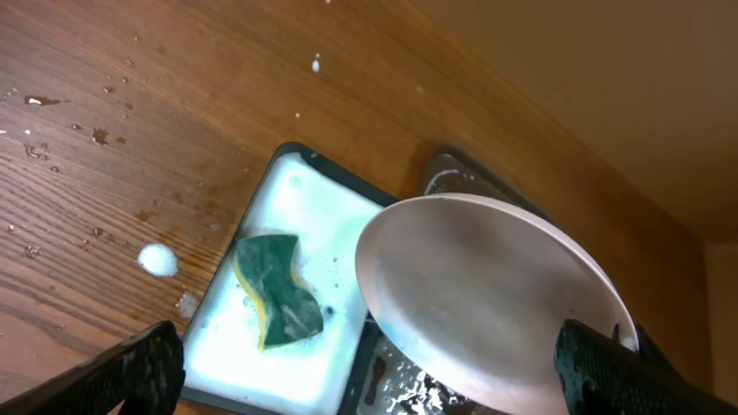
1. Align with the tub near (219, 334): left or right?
Left
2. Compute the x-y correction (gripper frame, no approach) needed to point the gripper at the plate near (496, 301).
Right 8.4 cm / down 9.0 cm
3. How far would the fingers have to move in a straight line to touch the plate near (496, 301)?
Approximately 17.4 cm
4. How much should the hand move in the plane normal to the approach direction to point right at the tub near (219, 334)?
Left 14.7 cm / down 20.0 cm
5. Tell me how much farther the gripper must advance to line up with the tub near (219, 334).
Approximately 20.3 cm
